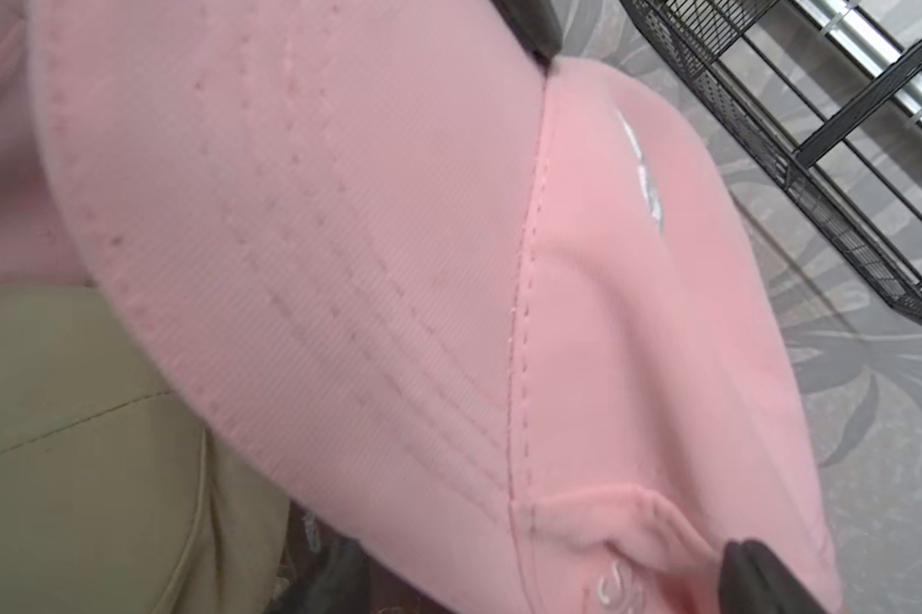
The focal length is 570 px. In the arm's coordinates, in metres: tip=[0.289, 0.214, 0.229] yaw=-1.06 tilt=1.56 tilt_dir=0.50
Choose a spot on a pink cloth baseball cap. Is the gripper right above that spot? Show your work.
Pink cloth baseball cap: at (410, 237)
Where the gripper would land: (520, 581)
Error right in the image ≈ -0.046 m
Error up in the image ≈ 0.020 m
Image right, in the arm's axes = (cos(yaw), sin(yaw)) = (cos(-1.06), sin(-1.06)) = (0.489, -0.872)
Image up, in the arm's axes = (-sin(yaw), cos(yaw)) = (0.872, 0.489)
Move = error right · image right + error up · image up = -0.046 · (0.489, -0.872) + 0.020 · (0.872, 0.489) = (-0.005, 0.050) m
New position = tip + move = (0.289, 0.214) + (-0.005, 0.050) = (0.284, 0.264) m
Length of the move = √((-0.005)² + 0.050²) = 0.050 m
Lined up (within 0.02 m)? 0.050 ≥ 0.02, so no
